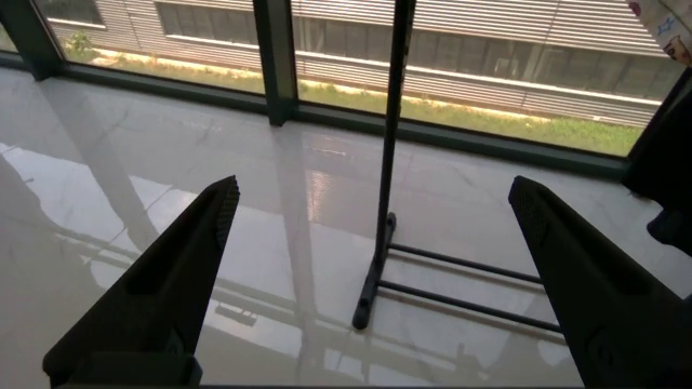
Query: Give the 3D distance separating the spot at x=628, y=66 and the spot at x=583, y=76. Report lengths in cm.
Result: Around 11.7 cm.
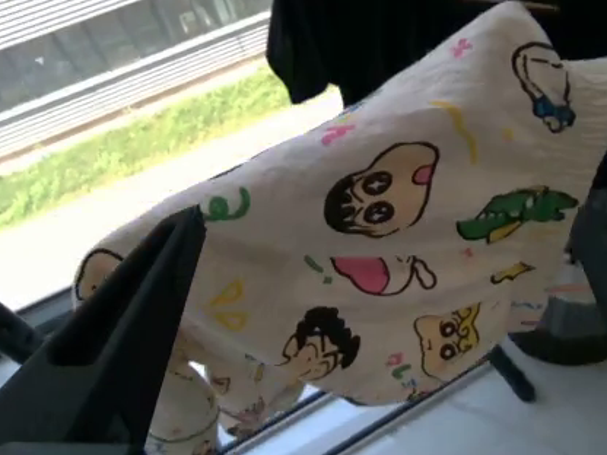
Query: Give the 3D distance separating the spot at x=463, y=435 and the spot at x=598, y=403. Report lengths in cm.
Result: Around 28.9 cm.
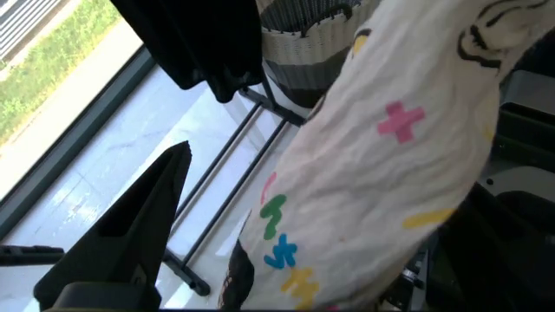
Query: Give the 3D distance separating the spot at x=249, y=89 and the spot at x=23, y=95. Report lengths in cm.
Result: Around 317.5 cm.
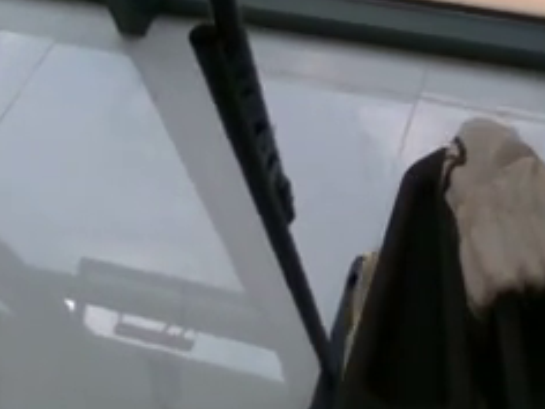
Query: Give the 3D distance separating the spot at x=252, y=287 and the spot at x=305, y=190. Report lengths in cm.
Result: Around 16.6 cm.
